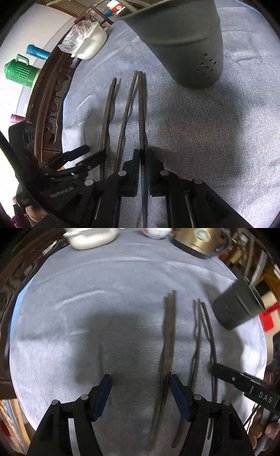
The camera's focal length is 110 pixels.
Which lies at the greater depth: the point at 215,375 or the dark chopstick at 210,330? Answer in a sentence. Answer: That's the dark chopstick at 210,330.
Which lies at the greater depth: the point at 88,382 or the point at 58,293? Answer in a sentence. Answer: That's the point at 58,293.
What is the distance between the camera and the point at 144,365? [centimeters] Answer in a sentence. Answer: It's about 13 centimetres away.
the depth at the point at 177,368? [centimeters] Answer in a sentence. Answer: I'd say 13 centimetres.
